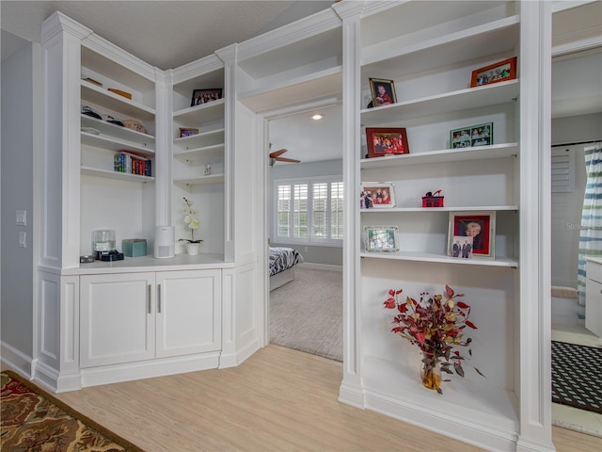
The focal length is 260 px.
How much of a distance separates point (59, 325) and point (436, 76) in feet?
10.4

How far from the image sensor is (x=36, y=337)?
2.02 m

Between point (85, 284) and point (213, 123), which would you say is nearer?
point (85, 284)

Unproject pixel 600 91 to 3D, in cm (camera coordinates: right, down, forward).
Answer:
(179, -80, 154)

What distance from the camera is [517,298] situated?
59.7 inches

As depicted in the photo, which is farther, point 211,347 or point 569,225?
point 211,347

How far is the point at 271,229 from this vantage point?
7.13m

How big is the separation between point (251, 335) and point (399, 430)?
1.41 metres

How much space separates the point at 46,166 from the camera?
1968 mm

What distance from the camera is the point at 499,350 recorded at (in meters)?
1.63

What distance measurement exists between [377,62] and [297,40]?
64cm

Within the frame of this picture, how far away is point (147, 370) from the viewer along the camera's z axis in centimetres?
201

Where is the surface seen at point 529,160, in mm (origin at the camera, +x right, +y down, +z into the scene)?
(1182, -339, 1338)

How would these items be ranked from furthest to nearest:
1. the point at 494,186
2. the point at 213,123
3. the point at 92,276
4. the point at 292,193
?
the point at 292,193
the point at 213,123
the point at 92,276
the point at 494,186

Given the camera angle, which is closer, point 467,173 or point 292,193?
point 467,173

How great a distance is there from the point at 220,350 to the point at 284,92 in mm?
2180

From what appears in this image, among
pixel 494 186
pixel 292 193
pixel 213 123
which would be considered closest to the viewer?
pixel 494 186

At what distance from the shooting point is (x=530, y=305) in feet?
4.42

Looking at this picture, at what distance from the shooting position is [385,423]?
5.07 feet

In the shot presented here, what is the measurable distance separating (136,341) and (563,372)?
123 inches

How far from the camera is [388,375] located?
5.76 feet

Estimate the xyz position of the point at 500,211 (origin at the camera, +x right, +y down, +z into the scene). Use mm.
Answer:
(1247, -91, 1611)

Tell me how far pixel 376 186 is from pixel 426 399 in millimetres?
1345
